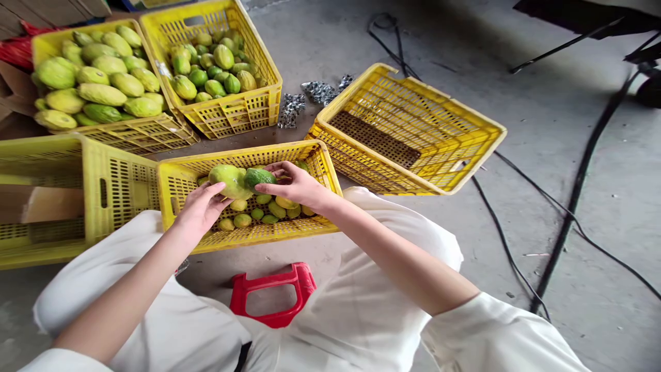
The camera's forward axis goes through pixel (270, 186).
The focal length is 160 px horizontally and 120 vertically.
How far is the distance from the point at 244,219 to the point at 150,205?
378mm

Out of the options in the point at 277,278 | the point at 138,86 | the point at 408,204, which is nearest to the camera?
the point at 138,86

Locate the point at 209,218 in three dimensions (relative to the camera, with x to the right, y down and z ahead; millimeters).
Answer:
(-103, 72, 273)

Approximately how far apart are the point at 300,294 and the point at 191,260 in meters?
0.477

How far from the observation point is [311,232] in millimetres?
437

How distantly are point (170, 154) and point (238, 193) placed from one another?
0.659 metres

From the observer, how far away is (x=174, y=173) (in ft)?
1.732

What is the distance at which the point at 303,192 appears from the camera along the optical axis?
0.208m

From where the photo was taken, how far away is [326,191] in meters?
0.213

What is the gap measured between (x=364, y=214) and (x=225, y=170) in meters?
0.219

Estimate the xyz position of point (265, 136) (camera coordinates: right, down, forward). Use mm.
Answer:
(-22, -304, 736)

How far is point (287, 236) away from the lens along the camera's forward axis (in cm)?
42.6

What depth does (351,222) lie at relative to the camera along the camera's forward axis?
0.650 feet

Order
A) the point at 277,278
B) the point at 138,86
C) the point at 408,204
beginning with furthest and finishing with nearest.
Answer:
the point at 408,204 > the point at 277,278 > the point at 138,86

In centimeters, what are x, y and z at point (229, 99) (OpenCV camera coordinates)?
(-12.8, -35.7, 50.0)

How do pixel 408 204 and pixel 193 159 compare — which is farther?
pixel 408 204

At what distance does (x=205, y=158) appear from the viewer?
46.0 cm

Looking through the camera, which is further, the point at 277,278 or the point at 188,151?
the point at 188,151

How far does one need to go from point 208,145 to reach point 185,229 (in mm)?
617

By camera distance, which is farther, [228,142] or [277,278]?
[228,142]

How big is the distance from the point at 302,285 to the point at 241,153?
1.938 feet

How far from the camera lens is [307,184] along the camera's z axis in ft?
0.708

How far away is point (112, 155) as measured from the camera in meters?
0.503
